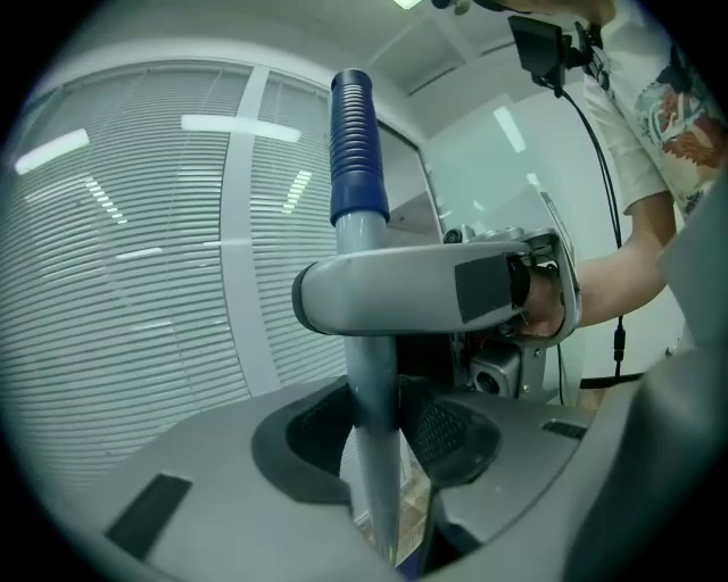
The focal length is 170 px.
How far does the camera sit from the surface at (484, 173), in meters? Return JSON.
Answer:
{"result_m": 0.933}
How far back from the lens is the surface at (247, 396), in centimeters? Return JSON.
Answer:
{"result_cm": 36.8}
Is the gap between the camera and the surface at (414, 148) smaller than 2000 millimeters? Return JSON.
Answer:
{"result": true}
